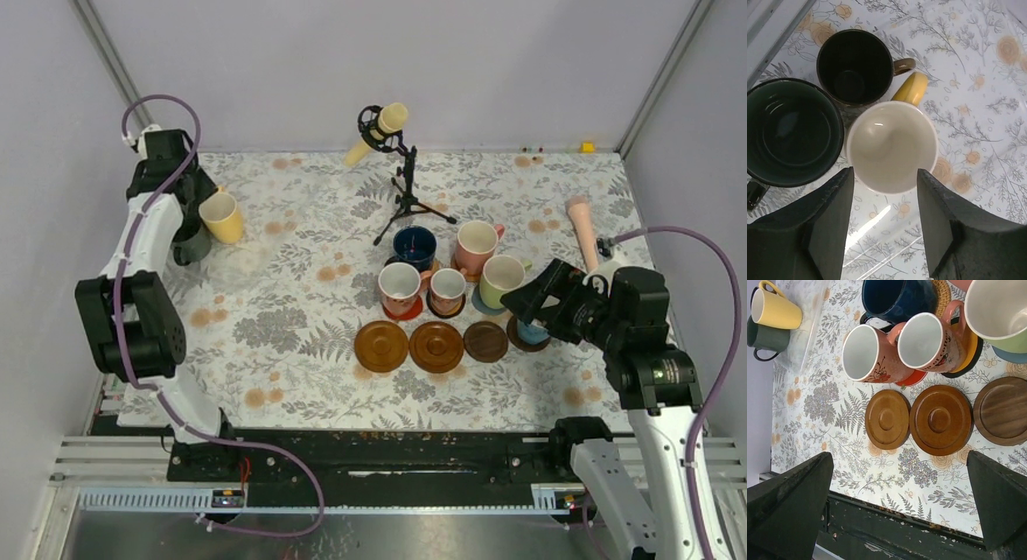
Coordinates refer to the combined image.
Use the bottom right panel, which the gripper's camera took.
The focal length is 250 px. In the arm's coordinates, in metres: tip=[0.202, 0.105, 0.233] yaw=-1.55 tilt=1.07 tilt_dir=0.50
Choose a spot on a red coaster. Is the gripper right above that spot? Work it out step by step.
Red coaster: pixel (914, 379)
Where the gripper would land: (1016, 439)
Offset right in the picture: about -0.164 m
Offset up in the picture: about 0.097 m
Picture right, in the arm's axes = (cos(yaw), sin(yaw)) = (cos(-1.55), sin(-1.55)) = (0.021, -1.000)
Picture up, in the arm's axes = (-sin(yaw), cos(yaw)) = (1.000, 0.021)
Move = offset right * picture right + offset up * picture up = -0.164 * (0.021, -1.000) + 0.097 * (1.000, 0.021) = (0.094, 0.166) m
New position = tip + move = (0.202, 0.105) + (0.094, 0.166) = (0.296, 0.271) m
Distance to move = sqrt(0.094^2 + 0.166^2) = 0.191 m
Lined up (within 0.02 m)? 0.191 >= 0.02, so no
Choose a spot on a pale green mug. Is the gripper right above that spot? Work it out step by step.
Pale green mug: pixel (1013, 312)
Where the gripper would land: (1016, 439)
Offset right in the picture: about 0.001 m
Offset up in the picture: about 0.159 m
Picture right, in the arm's axes = (cos(yaw), sin(yaw)) = (cos(-1.55), sin(-1.55)) = (0.021, -1.000)
Picture up, in the arm's axes = (-sin(yaw), cos(yaw)) = (1.000, 0.021)
Move = offset right * picture right + offset up * picture up = 0.001 * (0.021, -1.000) + 0.159 * (1.000, 0.021) = (0.159, 0.002) m
New position = tip + move = (0.202, 0.105) + (0.159, 0.002) = (0.361, 0.107) m
Distance to move = sqrt(0.159^2 + 0.002^2) = 0.159 m
Lined up (within 0.02 m)? 0.159 >= 0.02, so no
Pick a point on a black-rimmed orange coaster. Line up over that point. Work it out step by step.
Black-rimmed orange coaster: pixel (971, 350)
Where the gripper would land: (1016, 439)
Offset right in the picture: about -0.059 m
Offset up in the picture: about 0.126 m
Picture right, in the arm's axes = (cos(yaw), sin(yaw)) = (cos(-1.55), sin(-1.55)) = (0.021, -1.000)
Picture up, in the arm's axes = (-sin(yaw), cos(yaw)) = (1.000, 0.021)
Move = offset right * picture right + offset up * picture up = -0.059 * (0.021, -1.000) + 0.126 * (1.000, 0.021) = (0.125, 0.062) m
New position = tip + move = (0.202, 0.105) + (0.125, 0.062) = (0.327, 0.167) m
Distance to move = sqrt(0.125^2 + 0.062^2) = 0.140 m
Lined up to begin with (within 0.02 m)? 0.140 >= 0.02, so no
